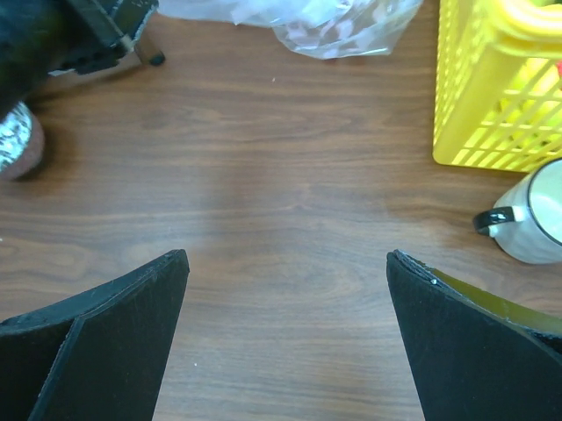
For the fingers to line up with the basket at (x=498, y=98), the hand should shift 153 millimetres to the right.
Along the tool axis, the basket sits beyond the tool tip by 141 millimetres.
